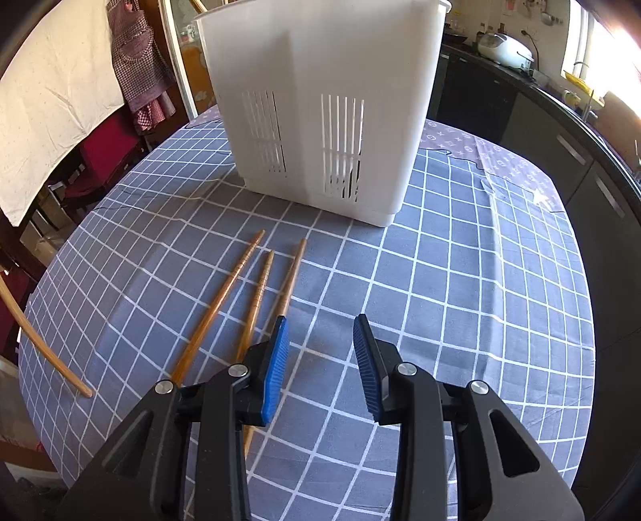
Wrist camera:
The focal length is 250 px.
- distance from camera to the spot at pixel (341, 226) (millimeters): 182
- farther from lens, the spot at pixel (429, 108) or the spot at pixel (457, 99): spot at pixel (429, 108)
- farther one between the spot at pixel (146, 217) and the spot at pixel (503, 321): spot at pixel (146, 217)
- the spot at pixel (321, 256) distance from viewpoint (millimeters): 169
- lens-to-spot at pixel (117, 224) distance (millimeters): 203
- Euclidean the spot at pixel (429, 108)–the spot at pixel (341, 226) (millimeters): 1608
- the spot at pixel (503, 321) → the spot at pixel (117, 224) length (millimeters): 368
